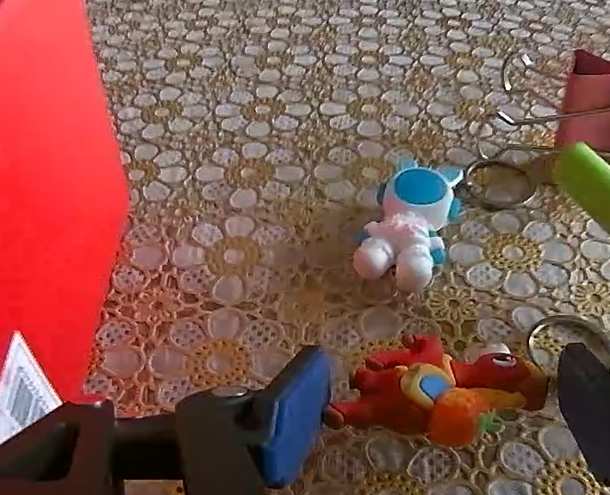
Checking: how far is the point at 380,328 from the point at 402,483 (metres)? approx. 0.054 metres
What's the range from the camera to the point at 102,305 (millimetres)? approx. 217 millimetres
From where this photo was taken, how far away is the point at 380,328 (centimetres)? approx. 20.3 centimetres
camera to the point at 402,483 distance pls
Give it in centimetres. approx. 16.5 centimetres
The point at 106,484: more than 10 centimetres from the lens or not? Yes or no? no
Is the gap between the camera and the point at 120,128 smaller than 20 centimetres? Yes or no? no
